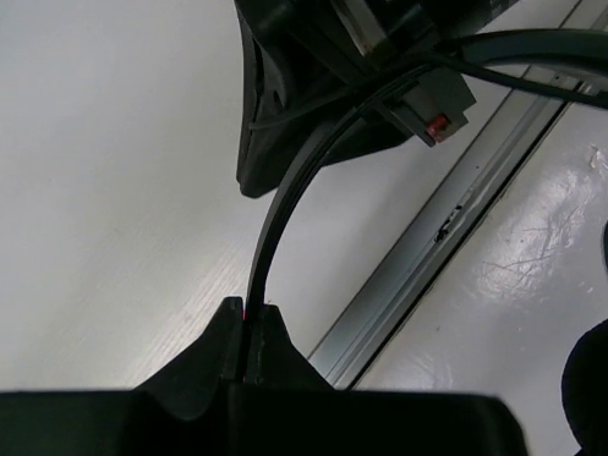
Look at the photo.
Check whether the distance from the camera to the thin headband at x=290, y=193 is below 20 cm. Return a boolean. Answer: True
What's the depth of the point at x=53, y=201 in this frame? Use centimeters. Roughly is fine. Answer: Roughly 39 cm.
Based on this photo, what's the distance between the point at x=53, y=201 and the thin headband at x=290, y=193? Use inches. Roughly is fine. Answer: Around 13 in, point to point.
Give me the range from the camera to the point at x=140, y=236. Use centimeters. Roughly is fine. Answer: I'd say 38 cm.
